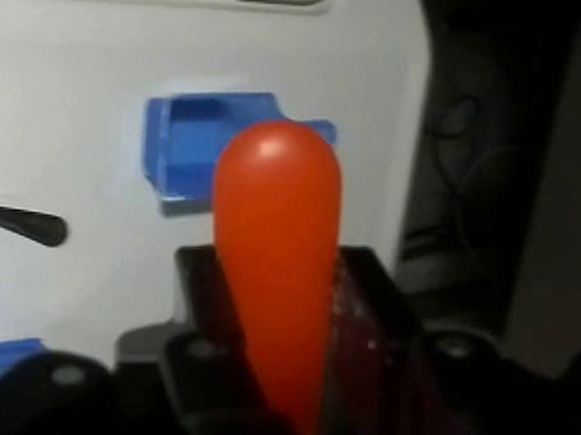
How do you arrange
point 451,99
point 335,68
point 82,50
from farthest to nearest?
point 451,99, point 335,68, point 82,50

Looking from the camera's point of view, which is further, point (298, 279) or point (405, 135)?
point (405, 135)

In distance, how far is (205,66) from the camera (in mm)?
579

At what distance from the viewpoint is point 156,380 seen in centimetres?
12.9

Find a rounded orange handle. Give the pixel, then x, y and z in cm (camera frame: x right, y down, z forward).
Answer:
(279, 225), at (-0.2, 0.1, 15.4)

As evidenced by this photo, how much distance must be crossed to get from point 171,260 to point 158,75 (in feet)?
0.390

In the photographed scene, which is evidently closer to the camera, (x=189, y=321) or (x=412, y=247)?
(x=189, y=321)

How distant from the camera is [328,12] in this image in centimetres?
64.0

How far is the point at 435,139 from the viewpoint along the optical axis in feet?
6.572

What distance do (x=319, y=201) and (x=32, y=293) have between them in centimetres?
41.9

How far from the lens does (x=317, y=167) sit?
0.155 meters

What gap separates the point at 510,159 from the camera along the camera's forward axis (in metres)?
2.133

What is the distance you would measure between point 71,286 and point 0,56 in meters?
0.147

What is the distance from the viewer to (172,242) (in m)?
0.594

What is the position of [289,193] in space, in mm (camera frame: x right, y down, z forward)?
(0, -4, 153)

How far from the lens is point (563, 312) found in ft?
6.228

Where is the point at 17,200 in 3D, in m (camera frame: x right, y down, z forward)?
(-0.157, -0.010, 0.522)

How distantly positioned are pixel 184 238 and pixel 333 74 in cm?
15.1
